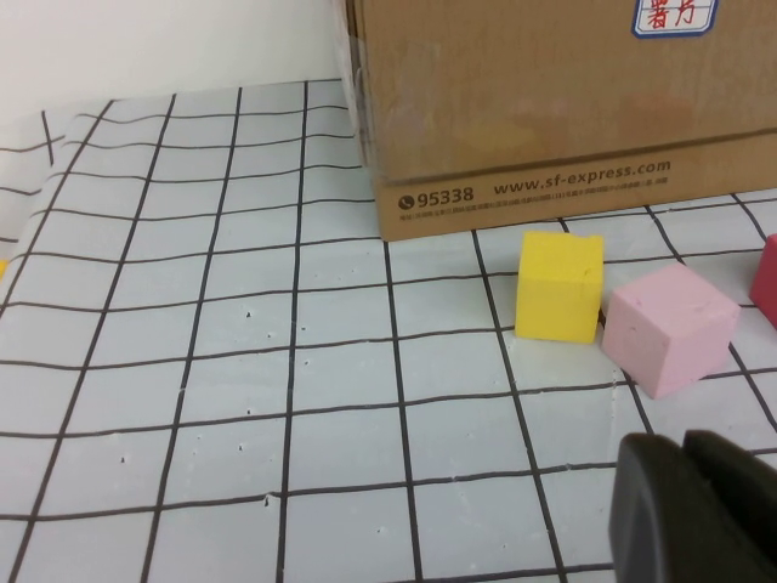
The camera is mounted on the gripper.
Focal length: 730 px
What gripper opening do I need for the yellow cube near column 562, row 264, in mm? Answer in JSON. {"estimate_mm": 35}
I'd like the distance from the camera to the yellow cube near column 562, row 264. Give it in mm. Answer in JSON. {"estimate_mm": 324}
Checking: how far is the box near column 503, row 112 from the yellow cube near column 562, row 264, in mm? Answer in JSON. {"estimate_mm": 85}
